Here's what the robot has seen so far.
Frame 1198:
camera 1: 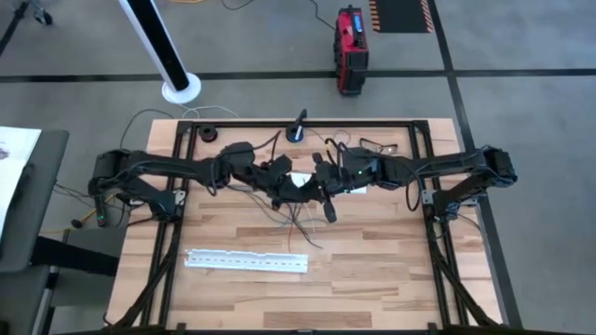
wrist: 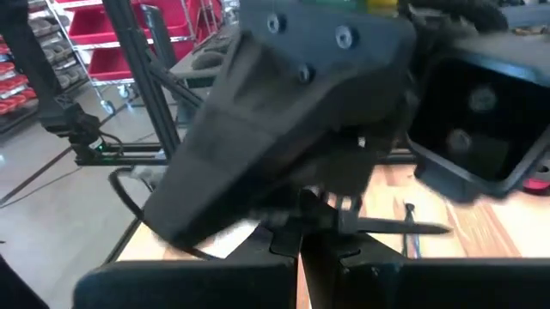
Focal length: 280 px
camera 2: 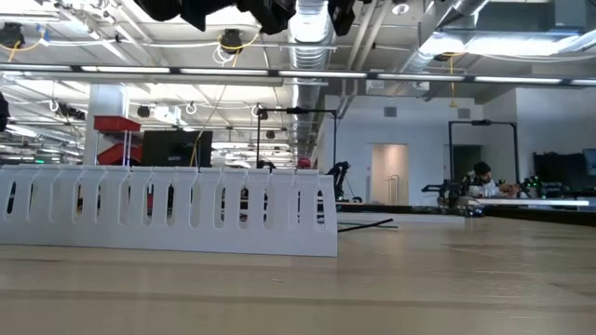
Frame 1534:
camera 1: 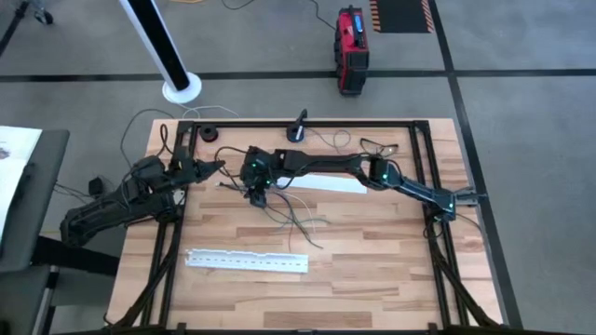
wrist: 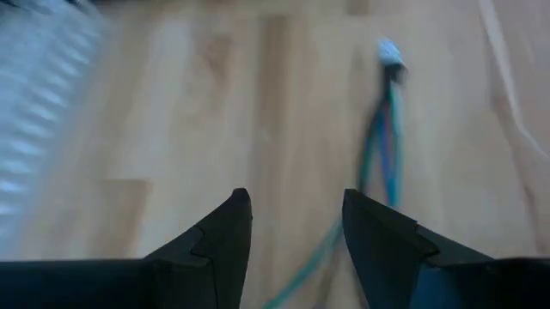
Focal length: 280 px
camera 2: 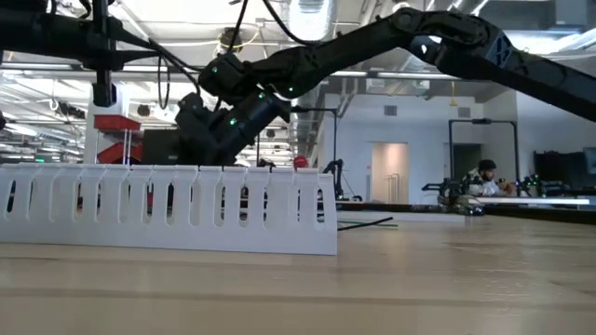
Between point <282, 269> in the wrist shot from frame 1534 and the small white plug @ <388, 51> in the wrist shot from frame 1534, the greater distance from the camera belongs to the small white plug @ <388, 51> in the wrist shot from frame 1534.
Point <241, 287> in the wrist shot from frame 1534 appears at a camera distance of 0.088 m.
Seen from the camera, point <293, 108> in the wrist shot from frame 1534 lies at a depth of 0.193 m.
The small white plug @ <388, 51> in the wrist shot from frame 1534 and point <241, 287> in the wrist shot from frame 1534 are 0.182 m apart.
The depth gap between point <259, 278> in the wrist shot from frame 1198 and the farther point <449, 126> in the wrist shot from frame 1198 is 0.073 m.
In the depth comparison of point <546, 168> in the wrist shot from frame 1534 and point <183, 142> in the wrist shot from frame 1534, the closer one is point <546, 168> in the wrist shot from frame 1534.
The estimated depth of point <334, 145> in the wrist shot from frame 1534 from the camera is 0.175 m.
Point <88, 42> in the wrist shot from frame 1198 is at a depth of 2.522 m.
